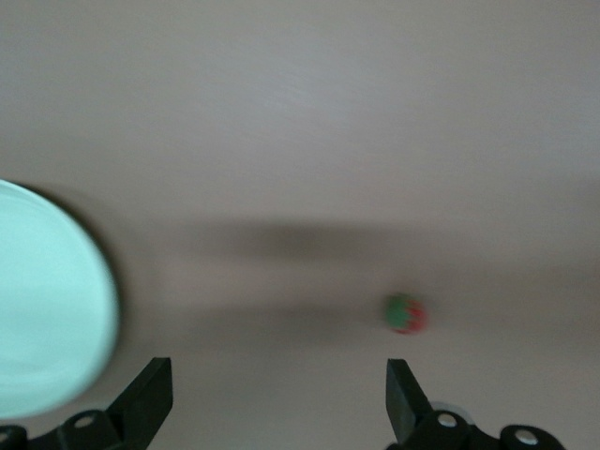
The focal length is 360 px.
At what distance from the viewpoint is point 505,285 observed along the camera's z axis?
1.007 feet

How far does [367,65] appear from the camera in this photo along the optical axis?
27.3 centimetres

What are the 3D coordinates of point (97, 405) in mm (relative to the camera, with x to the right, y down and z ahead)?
(-186, 160, 327)

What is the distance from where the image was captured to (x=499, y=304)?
0.31m

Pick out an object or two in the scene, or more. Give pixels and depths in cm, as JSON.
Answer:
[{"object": "plate", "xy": [46, 299], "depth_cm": 30.2}]

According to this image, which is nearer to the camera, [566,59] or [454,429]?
[454,429]

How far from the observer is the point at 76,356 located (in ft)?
0.98

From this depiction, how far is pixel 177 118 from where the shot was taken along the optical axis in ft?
0.92

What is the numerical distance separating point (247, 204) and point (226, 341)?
12.2 centimetres

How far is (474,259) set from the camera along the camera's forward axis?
0.30 m

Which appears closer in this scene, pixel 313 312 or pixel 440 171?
pixel 440 171

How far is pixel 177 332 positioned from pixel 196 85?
0.20m

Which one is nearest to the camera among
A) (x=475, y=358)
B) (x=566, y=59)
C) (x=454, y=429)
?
(x=454, y=429)

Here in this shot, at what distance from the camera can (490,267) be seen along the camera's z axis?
30.4cm

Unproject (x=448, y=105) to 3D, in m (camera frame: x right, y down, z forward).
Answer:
(0.112, -0.095, 0.279)

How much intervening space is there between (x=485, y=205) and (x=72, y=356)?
0.36m

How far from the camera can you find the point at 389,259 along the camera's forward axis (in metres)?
0.30

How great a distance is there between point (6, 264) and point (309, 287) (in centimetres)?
25.2
